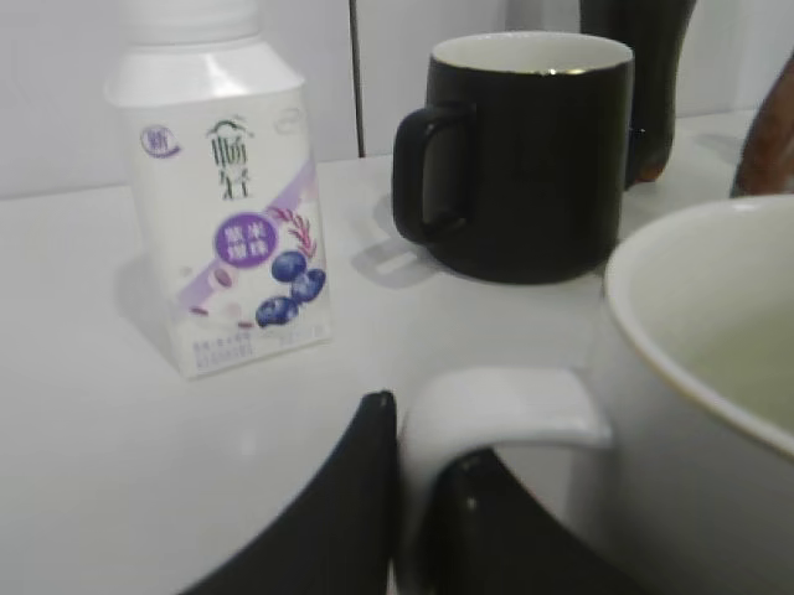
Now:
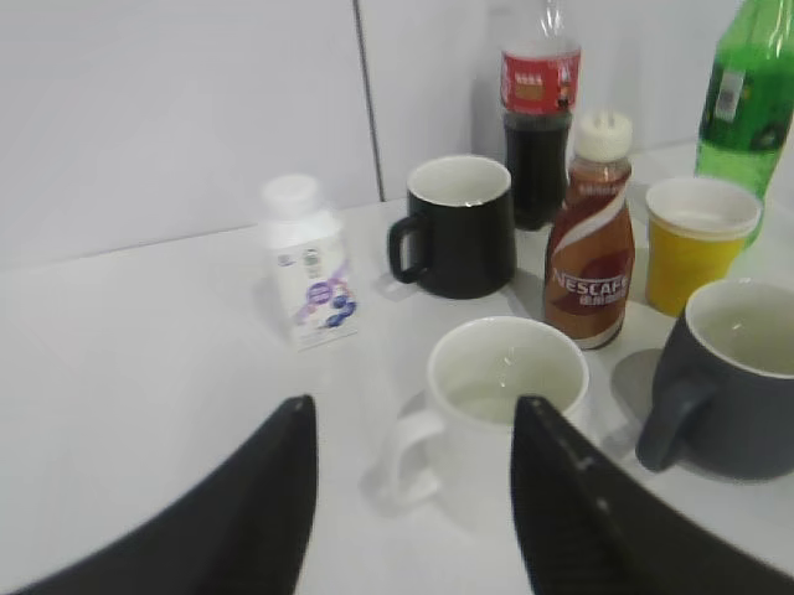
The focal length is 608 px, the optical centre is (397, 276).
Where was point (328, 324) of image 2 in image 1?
[262, 317]
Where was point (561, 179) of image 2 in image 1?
[668, 102]
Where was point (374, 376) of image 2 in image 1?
hidden
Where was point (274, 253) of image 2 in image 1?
[138, 120]
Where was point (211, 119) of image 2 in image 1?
out of view
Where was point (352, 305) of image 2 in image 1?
[319, 278]
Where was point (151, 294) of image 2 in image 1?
out of view
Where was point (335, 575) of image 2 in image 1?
out of view
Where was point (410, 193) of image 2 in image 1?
[436, 70]
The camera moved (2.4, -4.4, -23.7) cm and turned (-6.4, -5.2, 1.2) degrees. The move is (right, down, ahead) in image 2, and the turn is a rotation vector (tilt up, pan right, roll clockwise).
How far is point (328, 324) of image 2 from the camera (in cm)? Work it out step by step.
Match in image 1: (262, 317)
Lens distortion: small
Without the rotation = (262, 317) rotated by (6.4, 5.2, -1.2) degrees = (319, 251)
Disparity in y = 251 − 324 = -73 px
Pixels from centre = 251 − 276 = -25 px
Depth = (focal length × move down − pixels from centre × move ahead) ÷ disparity = (608 × (-4.4) − (-25) × (-23.7)) ÷ (-73) = (-2675.2 − 592.5) ÷ (-73) = -3267.7 ÷ (-73) = 44.8 cm
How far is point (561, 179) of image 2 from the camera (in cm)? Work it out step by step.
Match in image 1: (668, 102)
Lens distortion: small
Without the rotation = (668, 102) rotated by (6.4, 5.2, -1.2) degrees = (745, 8)
Disparity in x = 745 − 561 = 184 px
Pixels from centre = 745 − 397 = 348 px
Depth = (focal length × move right − pixels from centre × move ahead) ÷ disparity = (608 × 2.4 − 348 × (-23.7)) ÷ 184 = (1459.2 − (-8247.6)) ÷ 184 = 9706.8 ÷ 184 = 52.8 cm
